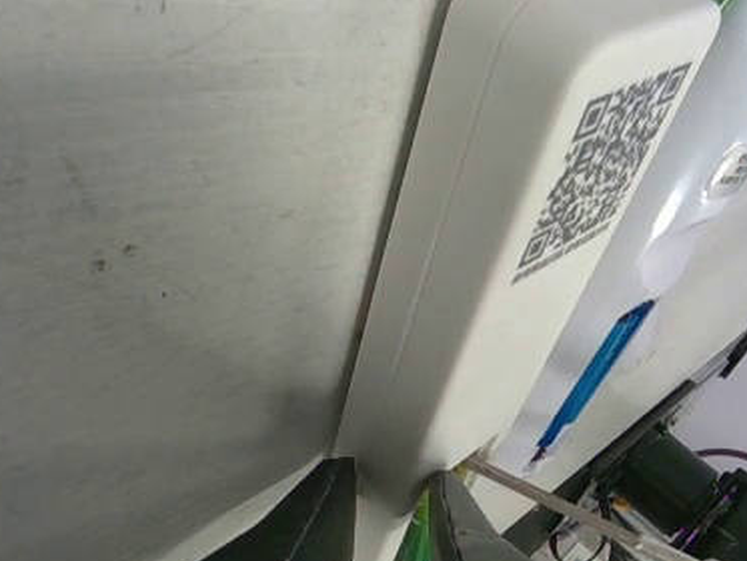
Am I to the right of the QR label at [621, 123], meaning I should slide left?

no

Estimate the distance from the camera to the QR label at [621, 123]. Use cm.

approx. 10.1 centimeters

